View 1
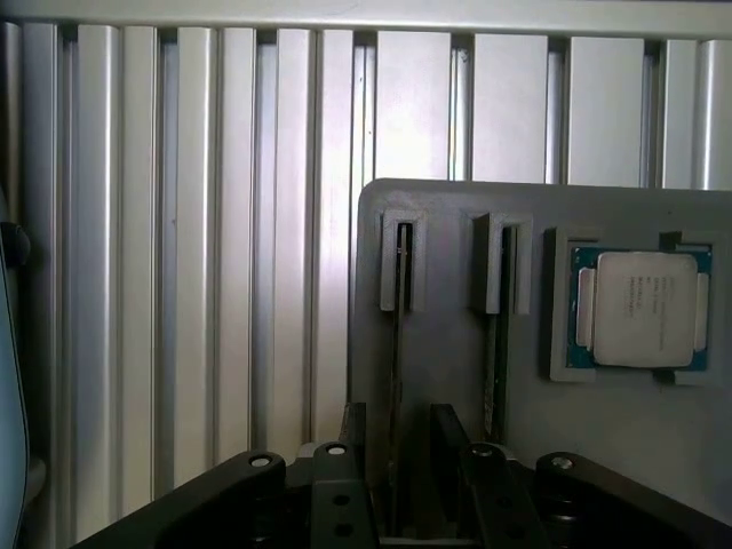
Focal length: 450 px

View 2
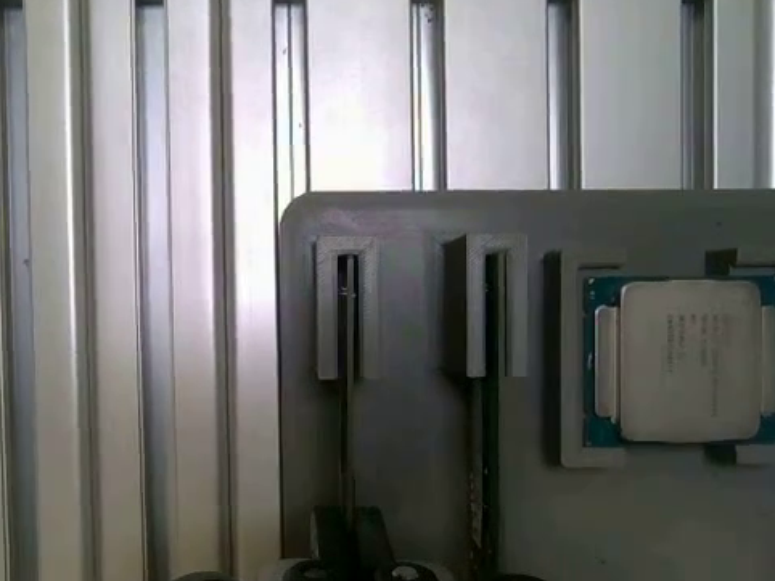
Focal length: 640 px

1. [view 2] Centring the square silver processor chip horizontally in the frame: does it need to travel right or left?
Left.
